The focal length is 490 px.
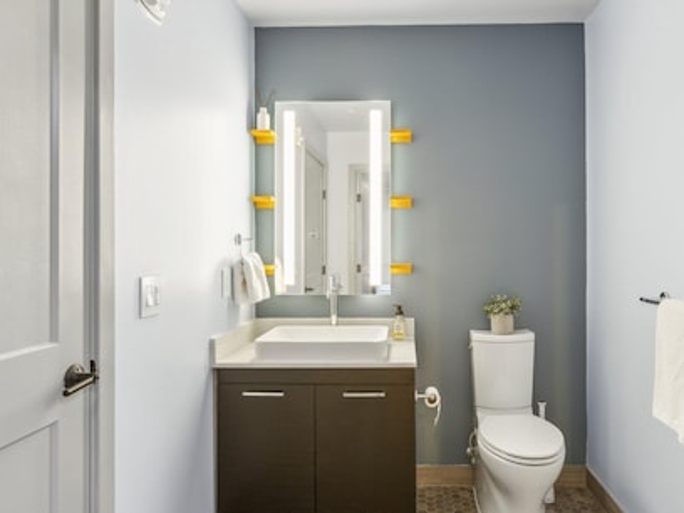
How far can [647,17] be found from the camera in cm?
181

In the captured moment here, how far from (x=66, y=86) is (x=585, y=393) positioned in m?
2.61

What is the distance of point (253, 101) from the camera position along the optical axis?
272cm

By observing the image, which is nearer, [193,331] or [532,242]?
[193,331]

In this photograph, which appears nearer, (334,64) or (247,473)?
(247,473)

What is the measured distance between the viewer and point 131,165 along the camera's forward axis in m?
1.55

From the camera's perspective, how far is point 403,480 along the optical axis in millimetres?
2106

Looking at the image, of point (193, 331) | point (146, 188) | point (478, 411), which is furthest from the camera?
point (478, 411)

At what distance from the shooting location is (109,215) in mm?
1425

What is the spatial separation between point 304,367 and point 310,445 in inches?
13.1

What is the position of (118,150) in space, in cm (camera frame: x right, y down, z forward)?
(-62, -30, 148)

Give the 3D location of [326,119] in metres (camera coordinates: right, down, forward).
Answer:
(-0.07, -0.74, 2.67)

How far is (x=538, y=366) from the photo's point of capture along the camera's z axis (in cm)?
255

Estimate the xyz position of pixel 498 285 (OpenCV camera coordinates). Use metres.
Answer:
(0.85, 0.16, 2.58)

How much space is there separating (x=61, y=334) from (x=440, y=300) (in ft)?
5.92

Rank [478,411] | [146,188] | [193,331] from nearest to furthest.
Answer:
[146,188]
[193,331]
[478,411]

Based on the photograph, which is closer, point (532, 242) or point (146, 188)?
point (146, 188)

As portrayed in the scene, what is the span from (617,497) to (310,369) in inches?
59.7

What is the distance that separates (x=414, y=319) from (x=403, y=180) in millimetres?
756

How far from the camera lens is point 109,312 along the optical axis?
4.69 feet

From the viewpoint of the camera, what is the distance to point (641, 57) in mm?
1873

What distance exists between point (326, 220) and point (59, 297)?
1.57 m

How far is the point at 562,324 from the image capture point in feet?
8.33
